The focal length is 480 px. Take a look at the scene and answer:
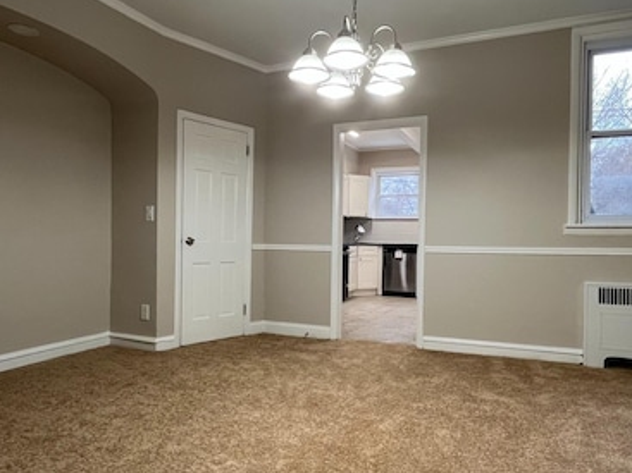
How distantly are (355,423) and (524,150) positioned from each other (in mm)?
2622

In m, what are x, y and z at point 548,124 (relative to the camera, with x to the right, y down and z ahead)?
(1.88, -0.90, 3.73)

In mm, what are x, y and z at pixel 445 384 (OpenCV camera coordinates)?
(880, 1000, 3147)

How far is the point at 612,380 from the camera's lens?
124 inches

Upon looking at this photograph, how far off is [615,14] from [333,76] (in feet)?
8.20

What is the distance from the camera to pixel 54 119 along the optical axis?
3885 millimetres

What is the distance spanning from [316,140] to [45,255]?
255 cm

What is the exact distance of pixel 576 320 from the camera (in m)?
3.61

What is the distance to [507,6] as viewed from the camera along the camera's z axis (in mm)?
3465

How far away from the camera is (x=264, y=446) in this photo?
7.34 feet

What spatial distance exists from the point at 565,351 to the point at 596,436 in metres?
1.46

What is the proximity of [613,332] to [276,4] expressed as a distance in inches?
139

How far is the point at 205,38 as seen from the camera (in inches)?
168

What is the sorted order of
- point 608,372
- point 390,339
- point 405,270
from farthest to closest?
1. point 405,270
2. point 390,339
3. point 608,372

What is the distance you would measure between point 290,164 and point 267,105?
0.68m

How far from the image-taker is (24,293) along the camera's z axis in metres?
3.70

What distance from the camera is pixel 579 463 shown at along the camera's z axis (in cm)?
200

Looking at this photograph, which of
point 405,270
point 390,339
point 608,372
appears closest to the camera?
point 608,372

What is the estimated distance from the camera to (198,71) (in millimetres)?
4368

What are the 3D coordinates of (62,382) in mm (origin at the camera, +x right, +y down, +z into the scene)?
(-1664, 974, 3257)

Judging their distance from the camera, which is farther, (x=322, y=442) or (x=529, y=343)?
(x=529, y=343)

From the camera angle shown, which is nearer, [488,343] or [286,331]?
[488,343]

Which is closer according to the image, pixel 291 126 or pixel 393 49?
pixel 393 49
